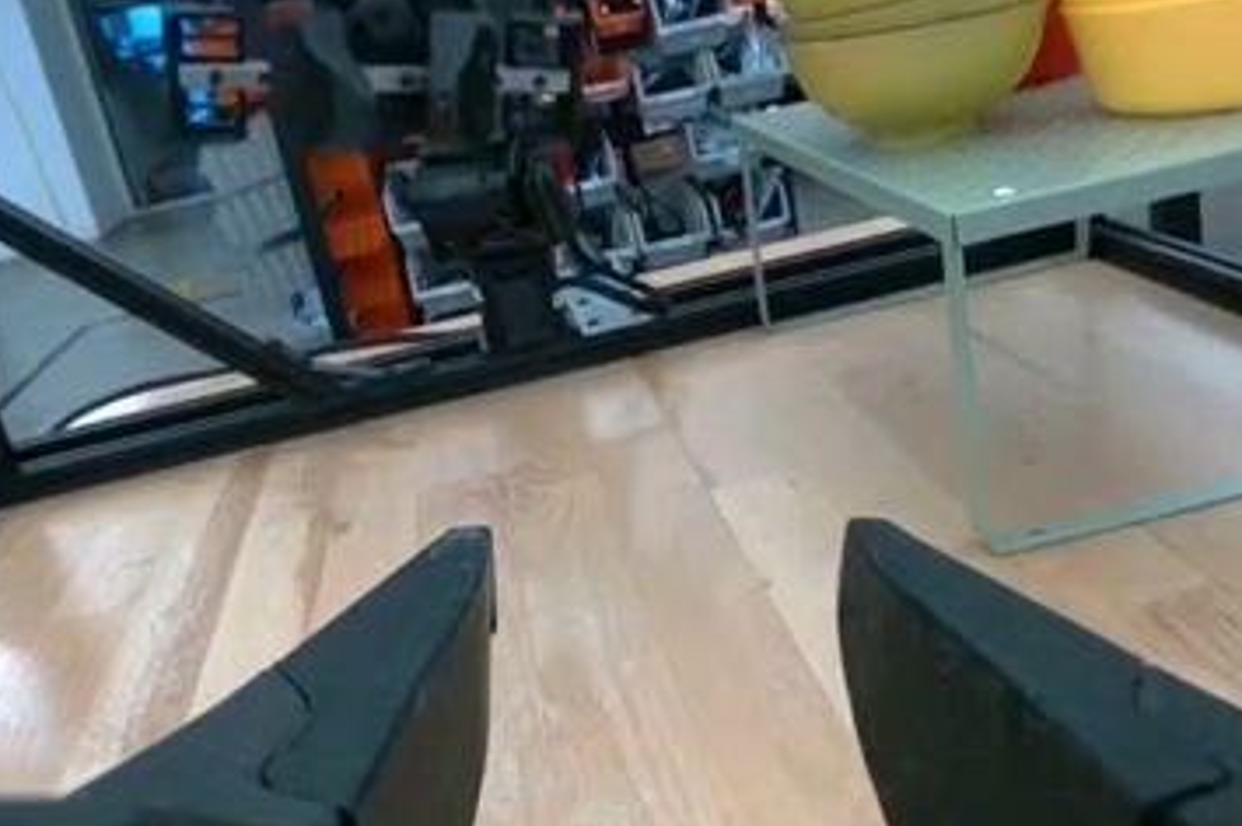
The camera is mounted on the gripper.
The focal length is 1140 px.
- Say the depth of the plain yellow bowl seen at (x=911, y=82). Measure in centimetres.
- 48cm.
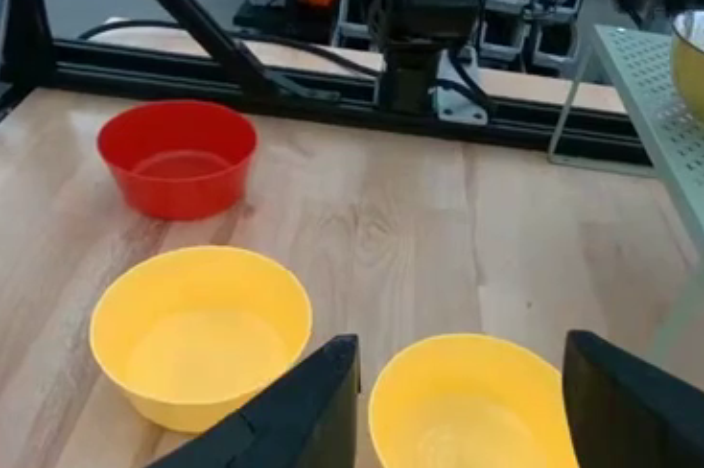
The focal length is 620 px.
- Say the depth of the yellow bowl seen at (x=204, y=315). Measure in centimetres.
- 40cm.
